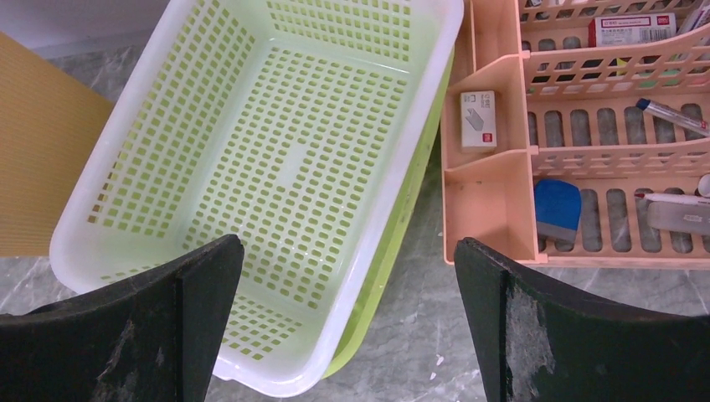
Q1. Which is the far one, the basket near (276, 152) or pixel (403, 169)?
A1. basket near (276, 152)

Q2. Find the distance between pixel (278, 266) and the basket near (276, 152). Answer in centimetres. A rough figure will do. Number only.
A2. 12

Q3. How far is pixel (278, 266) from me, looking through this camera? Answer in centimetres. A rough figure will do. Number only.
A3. 37

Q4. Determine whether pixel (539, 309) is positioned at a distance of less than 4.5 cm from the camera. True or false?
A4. false

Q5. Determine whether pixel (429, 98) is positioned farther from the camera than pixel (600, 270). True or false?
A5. false

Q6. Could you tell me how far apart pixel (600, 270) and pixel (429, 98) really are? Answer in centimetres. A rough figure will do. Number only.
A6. 22

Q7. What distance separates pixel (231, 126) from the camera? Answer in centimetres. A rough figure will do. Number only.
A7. 41

